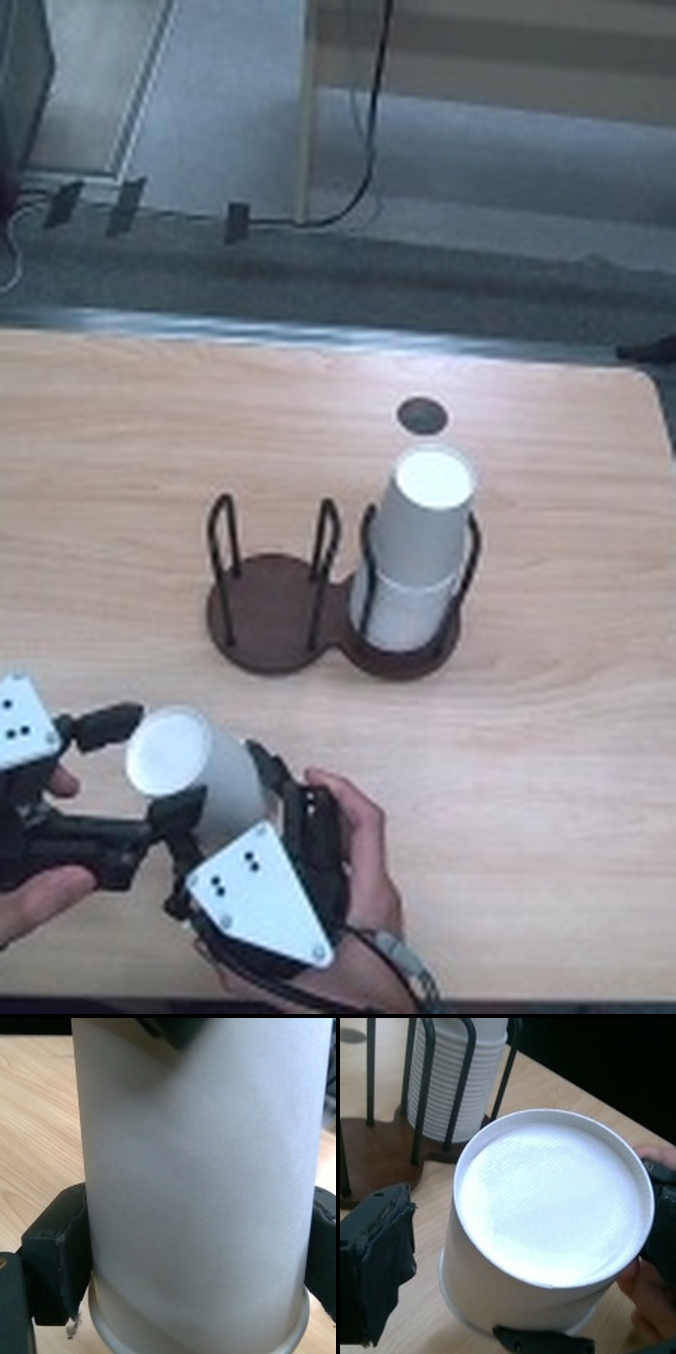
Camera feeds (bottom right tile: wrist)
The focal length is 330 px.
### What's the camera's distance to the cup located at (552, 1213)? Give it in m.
0.093 m.

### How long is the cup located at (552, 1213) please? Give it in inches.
3.2 in.

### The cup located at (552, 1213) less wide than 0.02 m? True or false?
False.

